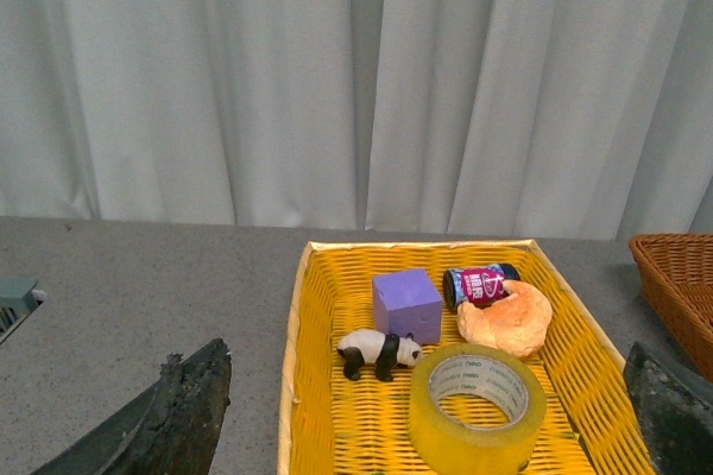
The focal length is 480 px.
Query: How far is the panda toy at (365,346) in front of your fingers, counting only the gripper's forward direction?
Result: Around 10.5 in.
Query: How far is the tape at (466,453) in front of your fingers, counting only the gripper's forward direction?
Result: Around 6.1 in.
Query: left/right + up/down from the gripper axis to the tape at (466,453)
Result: 2.1 in right, then 8.8 in down.
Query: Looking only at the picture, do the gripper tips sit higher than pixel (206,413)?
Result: Yes.
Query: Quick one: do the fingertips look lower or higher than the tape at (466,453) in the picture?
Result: Higher.
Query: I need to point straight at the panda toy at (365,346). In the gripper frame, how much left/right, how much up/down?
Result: 0.9 in left, then 8.4 in down.
